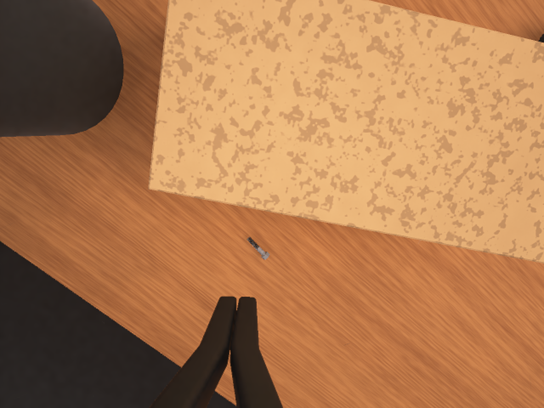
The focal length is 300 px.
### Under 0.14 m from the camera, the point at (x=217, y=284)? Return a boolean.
False

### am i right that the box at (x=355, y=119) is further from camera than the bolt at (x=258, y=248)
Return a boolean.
False

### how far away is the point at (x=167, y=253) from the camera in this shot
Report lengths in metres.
Close to 0.199 m.

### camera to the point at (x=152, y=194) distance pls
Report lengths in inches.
It's roughly 7.5 in from the lens.

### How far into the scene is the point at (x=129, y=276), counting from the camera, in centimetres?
It's roughly 20.3 cm from the lens.

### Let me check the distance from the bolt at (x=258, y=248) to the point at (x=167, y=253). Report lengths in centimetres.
6.1 cm or so.

